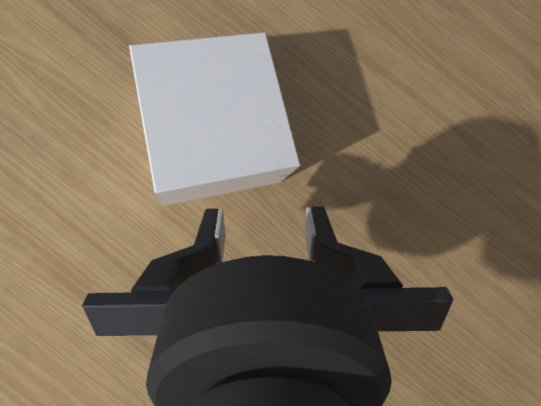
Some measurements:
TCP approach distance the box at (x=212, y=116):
39mm.
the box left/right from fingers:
27mm to the left.
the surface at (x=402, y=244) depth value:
233mm.
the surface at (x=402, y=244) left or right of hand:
Right.
